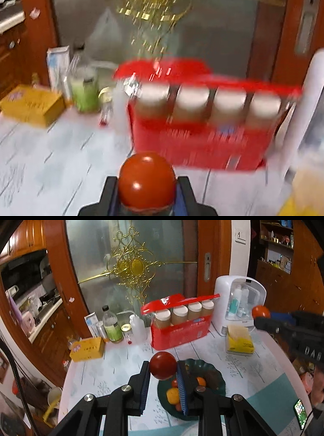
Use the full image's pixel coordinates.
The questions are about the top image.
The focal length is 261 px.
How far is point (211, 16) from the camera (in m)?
0.56
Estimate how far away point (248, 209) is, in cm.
46.4
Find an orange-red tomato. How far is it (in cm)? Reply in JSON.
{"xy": [147, 179], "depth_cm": 11.2}
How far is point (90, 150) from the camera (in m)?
0.60
